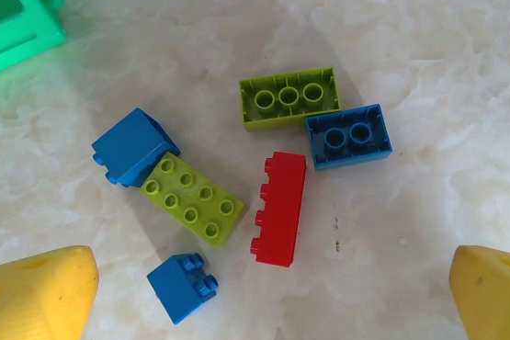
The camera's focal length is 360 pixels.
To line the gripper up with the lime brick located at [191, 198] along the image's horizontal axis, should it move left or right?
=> Left
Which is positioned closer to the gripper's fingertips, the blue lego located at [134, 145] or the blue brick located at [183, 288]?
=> The blue brick
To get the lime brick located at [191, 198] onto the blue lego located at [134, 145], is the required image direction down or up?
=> Up
